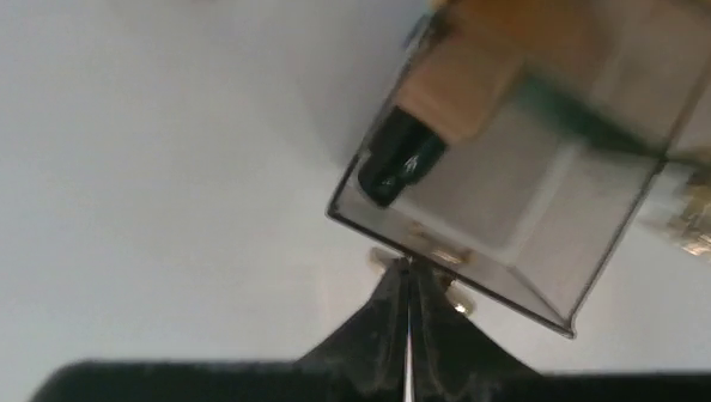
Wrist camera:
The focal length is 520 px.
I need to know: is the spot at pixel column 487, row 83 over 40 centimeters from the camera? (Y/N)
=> N.
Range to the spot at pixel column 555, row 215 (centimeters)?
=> 20.3 centimeters.
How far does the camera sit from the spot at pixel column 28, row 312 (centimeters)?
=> 21.4 centimeters.
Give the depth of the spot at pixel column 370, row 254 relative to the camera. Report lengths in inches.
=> 8.2 inches.
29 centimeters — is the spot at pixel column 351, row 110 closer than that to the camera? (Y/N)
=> Y.
